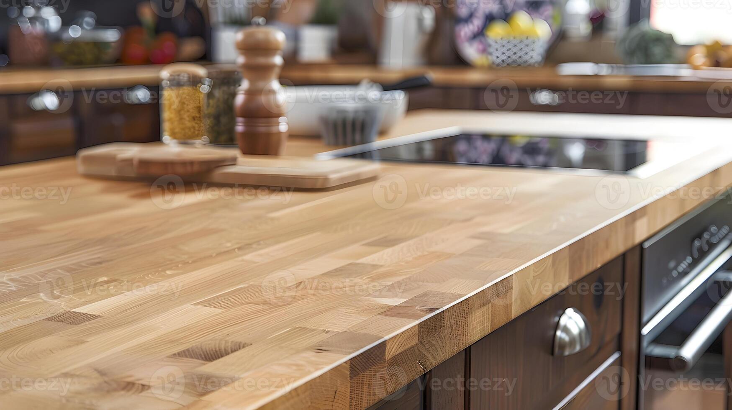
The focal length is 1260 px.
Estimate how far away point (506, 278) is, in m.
1.342
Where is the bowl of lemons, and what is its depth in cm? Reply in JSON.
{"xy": [517, 40], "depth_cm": 426.8}
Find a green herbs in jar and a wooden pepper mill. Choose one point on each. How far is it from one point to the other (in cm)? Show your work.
Green herbs in jar: pixel (221, 105), depth ≈ 202.5 cm
Wooden pepper mill: pixel (260, 91), depth ≈ 191.3 cm
Gap across the image ≈ 7.4 cm
Depth gap = 202.5 − 191.3 = 11.2 cm
Straight-line distance = √(gap across the image² + depth gap²) = √(7.4² + 11.2²) = 13.4 cm
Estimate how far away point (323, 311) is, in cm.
125.3
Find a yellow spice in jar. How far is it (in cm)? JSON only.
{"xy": [183, 113], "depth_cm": 195.3}
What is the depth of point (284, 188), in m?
1.765
